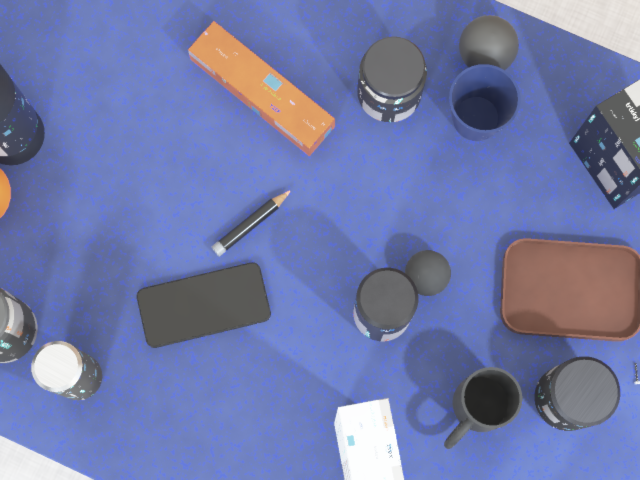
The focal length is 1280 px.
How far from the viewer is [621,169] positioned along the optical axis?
1.40m

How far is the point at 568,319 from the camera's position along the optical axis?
1465 mm

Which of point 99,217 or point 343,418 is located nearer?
point 343,418

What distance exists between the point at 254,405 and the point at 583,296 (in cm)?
39.8

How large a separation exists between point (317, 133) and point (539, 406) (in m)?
0.40

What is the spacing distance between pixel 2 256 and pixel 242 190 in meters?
0.29

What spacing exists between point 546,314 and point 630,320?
96mm

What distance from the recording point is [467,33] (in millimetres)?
1476

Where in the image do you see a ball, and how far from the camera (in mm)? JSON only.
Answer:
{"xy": [489, 42], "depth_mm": 1460}

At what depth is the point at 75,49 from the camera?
153.0 centimetres

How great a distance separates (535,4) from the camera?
89.81 inches

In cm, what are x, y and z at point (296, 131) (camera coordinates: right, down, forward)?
(-2.7, -12.5, 147.2)

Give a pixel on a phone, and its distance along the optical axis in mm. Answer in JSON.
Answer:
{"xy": [203, 305], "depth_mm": 1462}

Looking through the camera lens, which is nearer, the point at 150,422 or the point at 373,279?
the point at 373,279

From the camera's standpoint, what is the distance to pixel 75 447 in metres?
1.44

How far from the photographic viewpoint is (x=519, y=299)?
1.47 m

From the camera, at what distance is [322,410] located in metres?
1.45

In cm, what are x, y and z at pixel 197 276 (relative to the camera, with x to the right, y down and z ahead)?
(-14.1, 4.2, 146.9)

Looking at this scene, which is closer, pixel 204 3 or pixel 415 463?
pixel 415 463
